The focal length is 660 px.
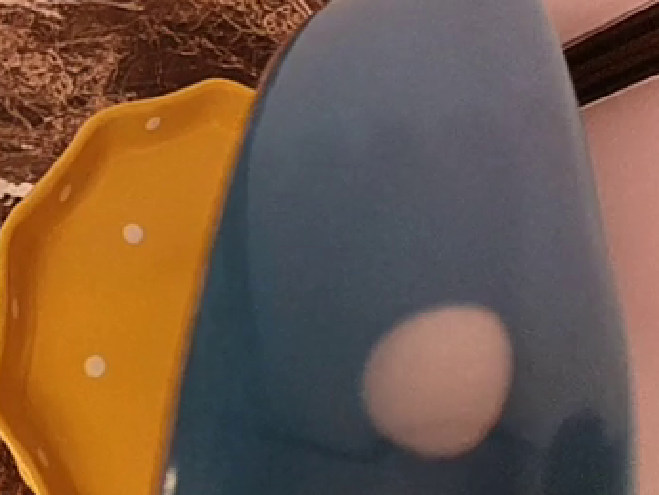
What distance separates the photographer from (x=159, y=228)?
22.2cm

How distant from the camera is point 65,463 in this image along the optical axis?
183 millimetres

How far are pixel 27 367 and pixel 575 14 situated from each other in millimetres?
362

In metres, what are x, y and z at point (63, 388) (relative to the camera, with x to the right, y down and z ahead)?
(-0.083, 0.044, 0.190)

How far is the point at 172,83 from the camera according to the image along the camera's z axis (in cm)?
27.4

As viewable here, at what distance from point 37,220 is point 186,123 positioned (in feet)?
0.220

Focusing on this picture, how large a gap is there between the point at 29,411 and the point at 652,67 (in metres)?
0.383

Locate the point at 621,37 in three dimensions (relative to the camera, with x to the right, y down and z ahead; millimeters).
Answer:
(184, -131, 369)

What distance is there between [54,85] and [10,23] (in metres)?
0.034

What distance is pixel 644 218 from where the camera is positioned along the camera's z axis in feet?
1.186

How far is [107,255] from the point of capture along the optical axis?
210 millimetres

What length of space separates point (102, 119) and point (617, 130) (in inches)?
12.77

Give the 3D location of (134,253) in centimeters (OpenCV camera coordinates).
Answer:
(-6.6, 0.2, 21.5)

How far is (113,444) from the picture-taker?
0.195 meters

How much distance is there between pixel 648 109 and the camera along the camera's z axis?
0.376 metres

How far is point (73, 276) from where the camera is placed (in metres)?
0.201

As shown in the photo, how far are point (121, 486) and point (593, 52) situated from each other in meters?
0.369

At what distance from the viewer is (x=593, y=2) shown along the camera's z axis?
363 mm
